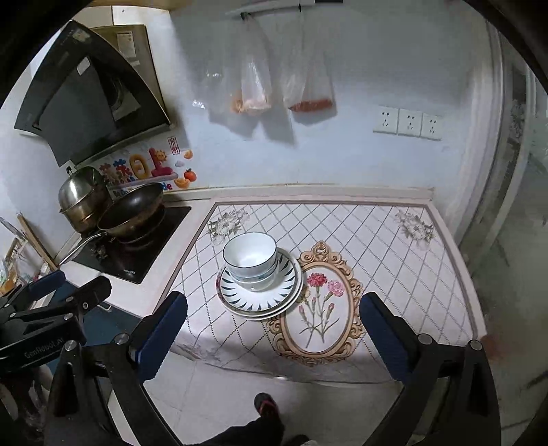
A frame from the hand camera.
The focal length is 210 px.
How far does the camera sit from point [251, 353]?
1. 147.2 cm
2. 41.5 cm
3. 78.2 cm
2. 41.5 cm

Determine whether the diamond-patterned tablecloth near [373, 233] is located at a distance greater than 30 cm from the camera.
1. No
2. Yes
2. Yes

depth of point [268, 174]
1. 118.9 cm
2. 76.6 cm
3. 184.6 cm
2. 76.6 cm

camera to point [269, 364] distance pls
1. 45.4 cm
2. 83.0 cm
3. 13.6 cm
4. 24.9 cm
1. 45.4 cm

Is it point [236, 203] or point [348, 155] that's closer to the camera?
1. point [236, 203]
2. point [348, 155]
2. point [348, 155]

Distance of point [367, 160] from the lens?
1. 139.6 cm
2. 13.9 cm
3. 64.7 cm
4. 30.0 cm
3. 64.7 cm

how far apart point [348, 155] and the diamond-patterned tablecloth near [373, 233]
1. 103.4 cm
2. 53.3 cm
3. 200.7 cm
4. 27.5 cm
4. 27.5 cm

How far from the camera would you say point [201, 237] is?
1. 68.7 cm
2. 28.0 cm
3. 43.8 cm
1. 68.7 cm

